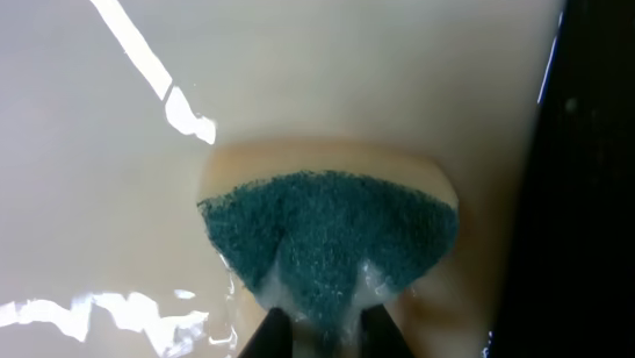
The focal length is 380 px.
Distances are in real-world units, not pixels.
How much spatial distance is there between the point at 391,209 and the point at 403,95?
1.23 inches

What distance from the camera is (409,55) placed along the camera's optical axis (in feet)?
0.30

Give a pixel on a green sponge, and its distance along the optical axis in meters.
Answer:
(330, 236), 0.079 meters

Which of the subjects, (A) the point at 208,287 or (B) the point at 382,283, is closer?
(B) the point at 382,283

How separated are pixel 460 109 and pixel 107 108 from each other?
89 mm

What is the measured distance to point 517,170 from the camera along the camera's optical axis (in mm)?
97

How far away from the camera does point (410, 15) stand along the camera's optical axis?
3.59 inches

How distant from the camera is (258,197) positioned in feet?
0.26

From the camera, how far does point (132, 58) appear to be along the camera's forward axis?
93 millimetres

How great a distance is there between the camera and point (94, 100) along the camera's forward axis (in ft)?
0.31

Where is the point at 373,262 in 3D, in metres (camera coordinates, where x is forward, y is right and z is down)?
(0.081, 0.012, 0.018)

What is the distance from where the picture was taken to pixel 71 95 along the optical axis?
3.72 inches

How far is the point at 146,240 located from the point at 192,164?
0.02 meters

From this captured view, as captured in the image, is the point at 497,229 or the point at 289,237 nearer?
the point at 289,237

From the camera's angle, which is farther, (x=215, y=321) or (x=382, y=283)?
(x=215, y=321)

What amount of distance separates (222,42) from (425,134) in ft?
0.18

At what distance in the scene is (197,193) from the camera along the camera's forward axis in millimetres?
99

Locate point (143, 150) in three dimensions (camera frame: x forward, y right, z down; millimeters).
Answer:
(97, -44, -7)
